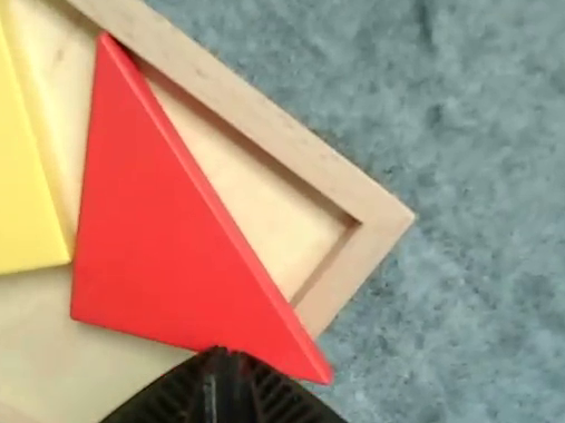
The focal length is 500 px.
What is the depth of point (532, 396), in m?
0.144
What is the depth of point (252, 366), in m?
0.119
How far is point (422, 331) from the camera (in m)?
0.138
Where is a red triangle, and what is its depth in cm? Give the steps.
Pixel: (168, 273)
Opposite edges: (72, 300), (222, 204)
Apparent span = sqrt((222 - 72)^2 + (300 - 204)^2) = 178 px
Physical span ≈ 4.6 cm
Distance = focal length * physical span / apparent span = 500 * 4.6 / 178 = 12.9 cm
